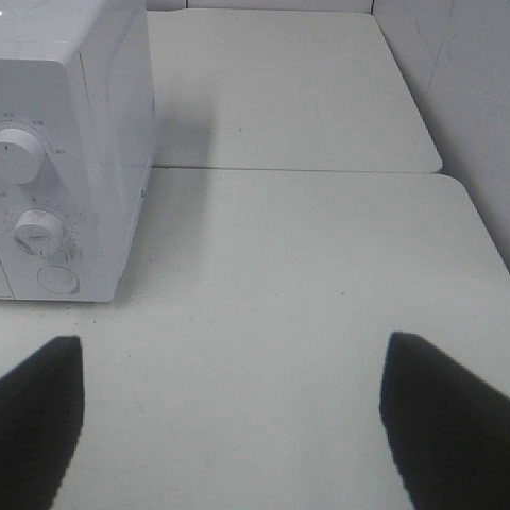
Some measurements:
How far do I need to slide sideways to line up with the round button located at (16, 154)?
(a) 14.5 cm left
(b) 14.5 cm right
a
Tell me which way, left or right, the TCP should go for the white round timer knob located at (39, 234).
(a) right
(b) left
b
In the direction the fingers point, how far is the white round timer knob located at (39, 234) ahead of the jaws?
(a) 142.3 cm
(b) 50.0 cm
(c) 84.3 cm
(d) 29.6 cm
d
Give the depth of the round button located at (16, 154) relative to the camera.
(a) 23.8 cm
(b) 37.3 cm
b
